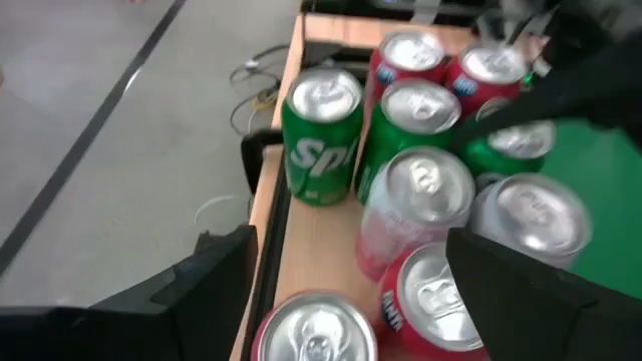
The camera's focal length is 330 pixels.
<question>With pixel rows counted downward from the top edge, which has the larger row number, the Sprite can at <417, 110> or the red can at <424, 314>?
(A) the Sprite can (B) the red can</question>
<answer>B</answer>
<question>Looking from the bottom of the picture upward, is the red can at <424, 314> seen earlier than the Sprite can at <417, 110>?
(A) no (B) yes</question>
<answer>B</answer>
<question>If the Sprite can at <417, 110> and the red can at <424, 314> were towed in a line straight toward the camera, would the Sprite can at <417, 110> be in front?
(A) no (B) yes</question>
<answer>A</answer>
